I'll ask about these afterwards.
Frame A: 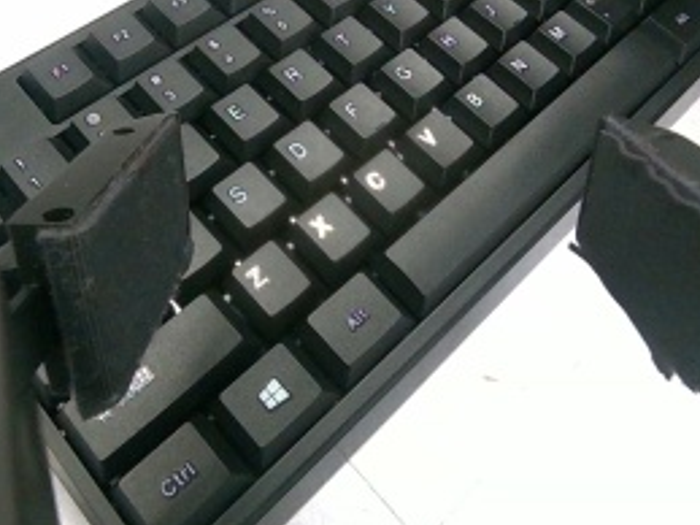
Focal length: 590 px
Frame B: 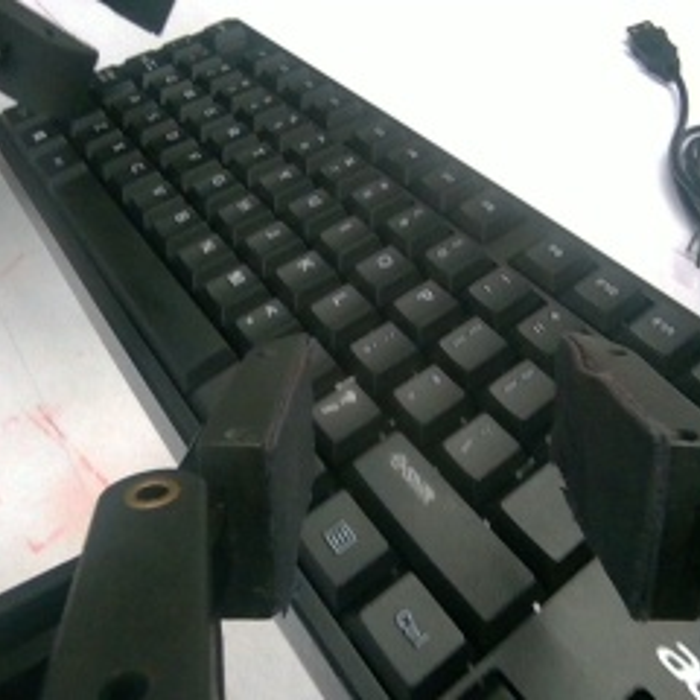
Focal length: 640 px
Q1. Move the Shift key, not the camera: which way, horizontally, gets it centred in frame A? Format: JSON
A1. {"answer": "right"}

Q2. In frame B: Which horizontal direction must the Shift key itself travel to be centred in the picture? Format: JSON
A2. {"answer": "left"}

